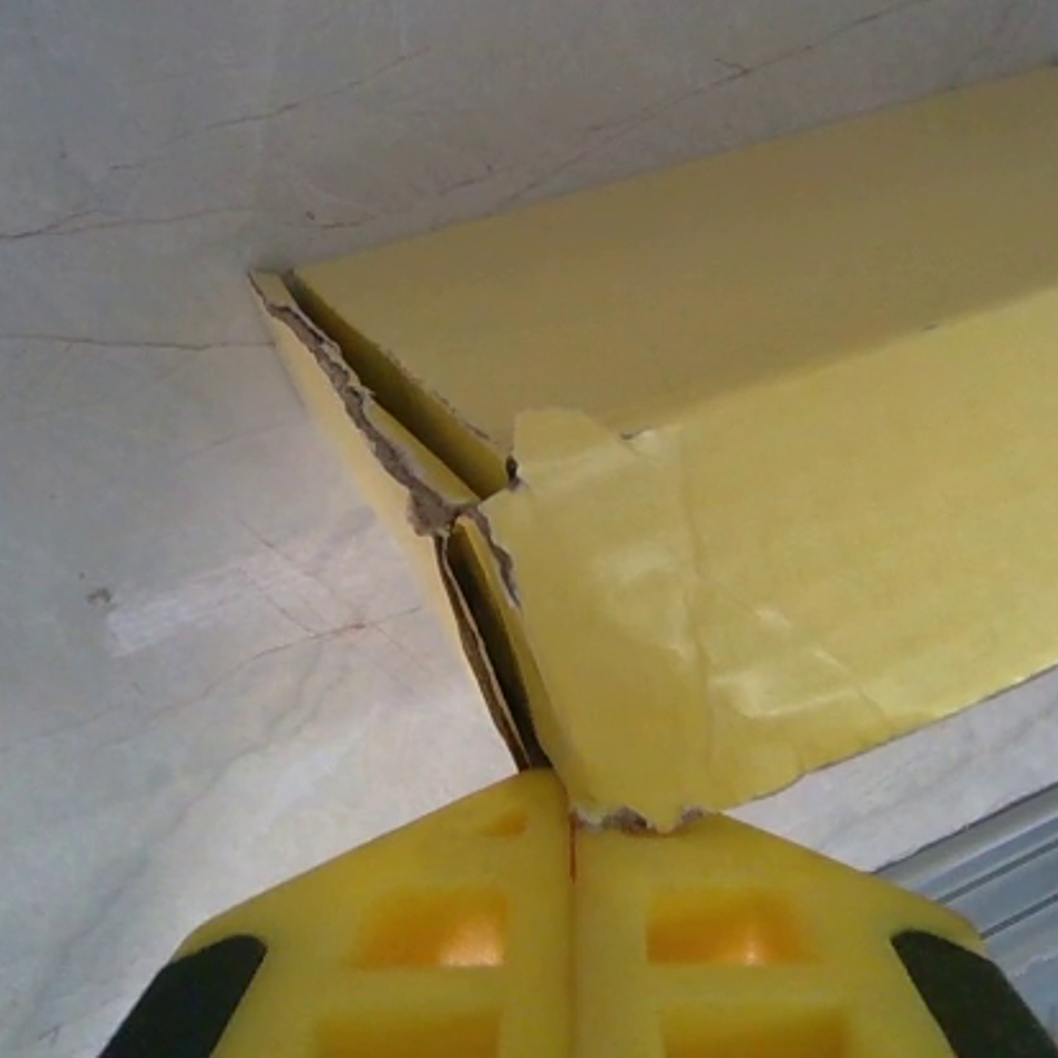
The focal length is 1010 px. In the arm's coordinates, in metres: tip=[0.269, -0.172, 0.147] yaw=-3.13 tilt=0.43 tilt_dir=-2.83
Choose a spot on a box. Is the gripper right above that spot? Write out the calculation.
Box: at (770, 451)
Spot straight below the gripper: (313, 434)
Offset right in the picture ≈ 0.022 m
Offset up in the picture ≈ 0.033 m
Picture right, in the arm's axes = (cos(yaw), sin(yaw)) = (cos(-3.13), sin(-3.13)) = (-1.000, -0.012)
Picture up, in the arm's axes = (-sin(yaw), cos(yaw)) = (0.012, -1.000)
Move = offset right × picture right + offset up × picture up = 0.022 × (-1.000, -0.012) + 0.033 × (0.012, -1.000) = (-0.022, -0.033) m
New position = tip + move = (0.269, -0.172) + (-0.022, -0.033) = (0.247, -0.205) m
Length of the move = √((-0.022)² + (-0.033)²) = 0.040 m
Lined up (within 0.02 m)? 0.040 ≥ 0.02, so no
